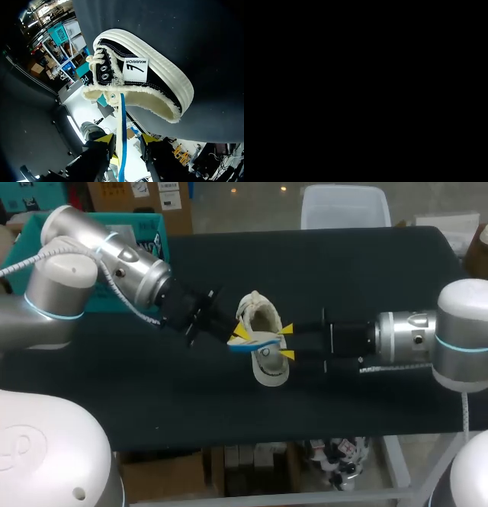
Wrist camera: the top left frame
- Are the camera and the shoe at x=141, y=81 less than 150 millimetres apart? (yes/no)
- yes
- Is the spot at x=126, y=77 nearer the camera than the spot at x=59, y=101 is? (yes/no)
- yes
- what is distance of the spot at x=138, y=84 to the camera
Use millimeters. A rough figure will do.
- 114 millimetres
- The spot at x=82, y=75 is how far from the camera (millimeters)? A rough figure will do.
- 459 millimetres
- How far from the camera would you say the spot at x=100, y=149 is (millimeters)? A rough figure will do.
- 66 millimetres
